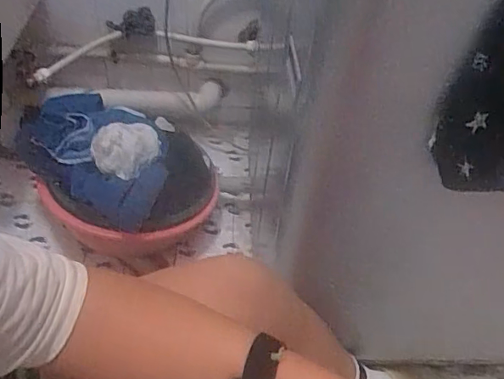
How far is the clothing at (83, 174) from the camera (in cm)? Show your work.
Endpoints: (22, 117), (162, 188)
Real size ≈ 29.8 cm
Size in pixels = √((162 - 22)² + (188 - 117)²) = 157 px
Focal length ≈ 510 px
Distance = focal length × real size / size in pixels = 510 × 29.8 / 157 = 96.8 cm
